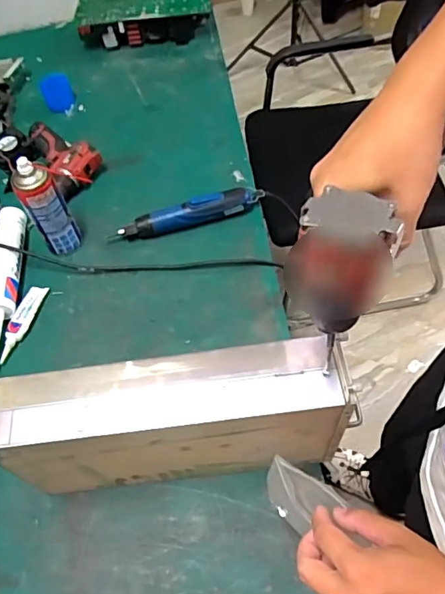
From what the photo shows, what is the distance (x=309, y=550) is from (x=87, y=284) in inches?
23.61

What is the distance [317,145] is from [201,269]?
0.66m

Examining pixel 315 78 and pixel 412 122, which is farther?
pixel 315 78

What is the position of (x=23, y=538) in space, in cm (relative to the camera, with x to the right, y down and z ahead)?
(-27.3, 33.0, 62.1)

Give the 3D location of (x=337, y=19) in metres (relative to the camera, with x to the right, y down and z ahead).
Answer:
(0.538, -1.300, 2.534)

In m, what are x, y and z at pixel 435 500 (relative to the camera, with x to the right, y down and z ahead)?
(0.207, 0.199, 0.466)

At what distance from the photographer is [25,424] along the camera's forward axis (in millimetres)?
495

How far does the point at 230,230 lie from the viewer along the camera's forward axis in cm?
90.4

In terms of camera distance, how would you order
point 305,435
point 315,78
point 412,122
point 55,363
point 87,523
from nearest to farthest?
1. point 412,122
2. point 305,435
3. point 87,523
4. point 55,363
5. point 315,78

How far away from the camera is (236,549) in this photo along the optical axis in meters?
0.60

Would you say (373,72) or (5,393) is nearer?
(5,393)

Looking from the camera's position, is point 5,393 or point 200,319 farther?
point 200,319

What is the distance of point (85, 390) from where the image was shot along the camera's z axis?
0.51 metres

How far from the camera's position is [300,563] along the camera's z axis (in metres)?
0.38

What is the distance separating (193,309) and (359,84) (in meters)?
1.87

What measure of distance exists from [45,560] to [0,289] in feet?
1.44

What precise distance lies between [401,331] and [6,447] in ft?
4.39

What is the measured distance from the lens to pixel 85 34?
1189 millimetres

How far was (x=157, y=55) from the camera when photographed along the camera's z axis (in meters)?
1.21

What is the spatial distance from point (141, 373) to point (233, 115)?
736 millimetres

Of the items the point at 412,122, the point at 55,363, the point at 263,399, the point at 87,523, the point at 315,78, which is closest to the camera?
the point at 412,122

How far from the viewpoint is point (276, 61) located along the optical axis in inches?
57.74

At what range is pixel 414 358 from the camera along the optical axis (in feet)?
4.99
